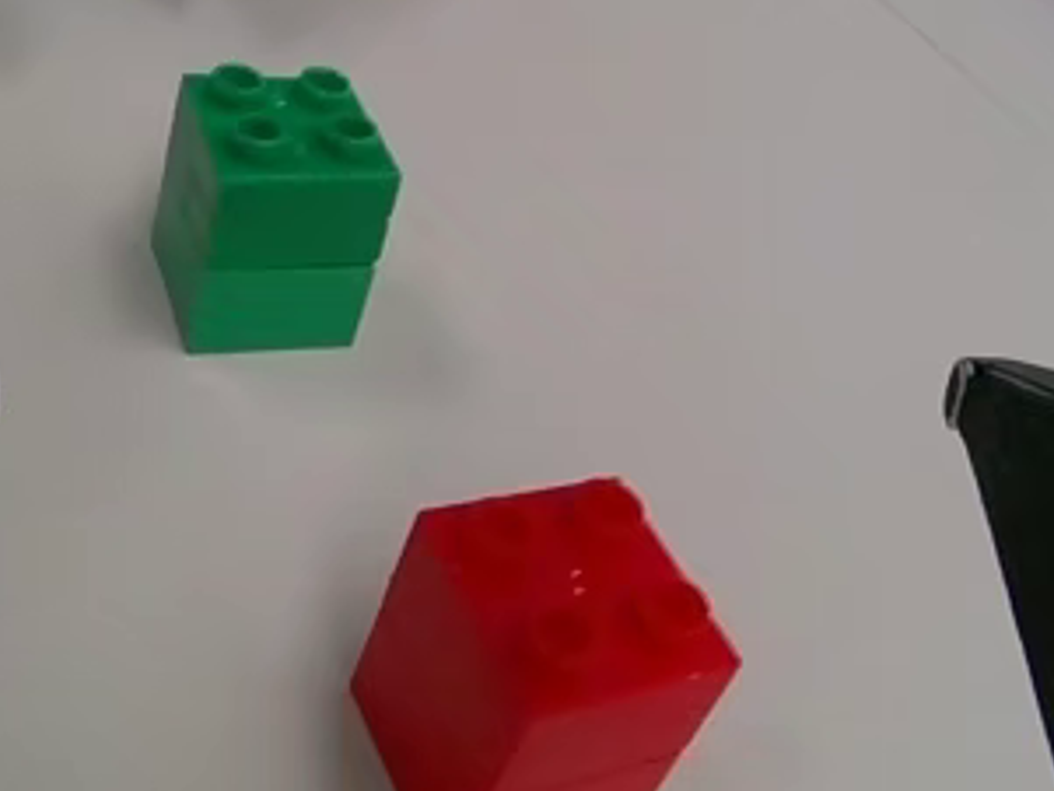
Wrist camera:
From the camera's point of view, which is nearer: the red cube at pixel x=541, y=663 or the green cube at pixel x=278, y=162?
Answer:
The red cube.
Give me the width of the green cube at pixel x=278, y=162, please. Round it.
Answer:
0.04 meters.
